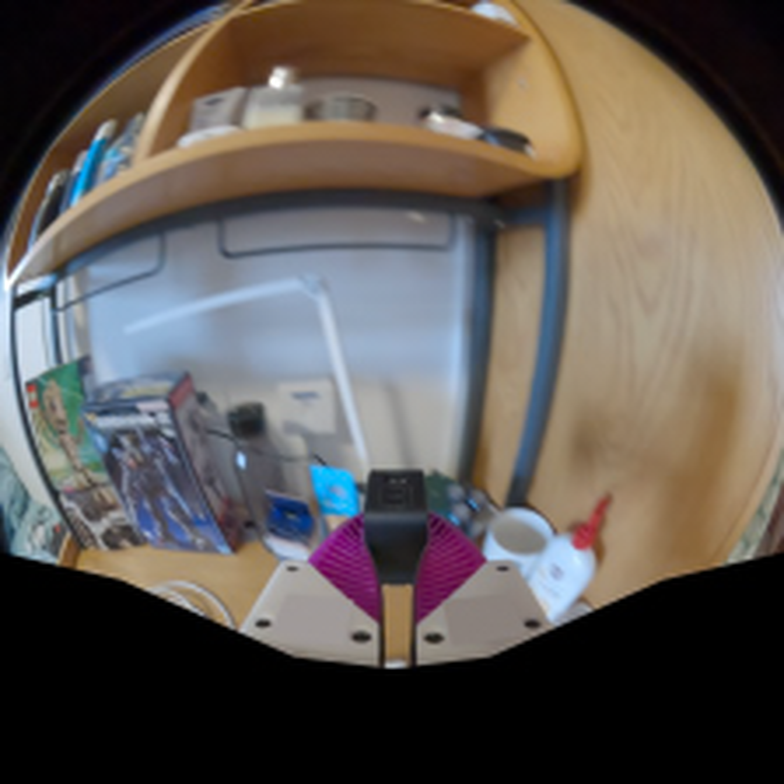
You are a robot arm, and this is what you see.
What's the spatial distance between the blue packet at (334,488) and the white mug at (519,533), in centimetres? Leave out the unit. 27.5
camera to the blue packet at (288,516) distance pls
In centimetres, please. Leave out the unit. 37.6
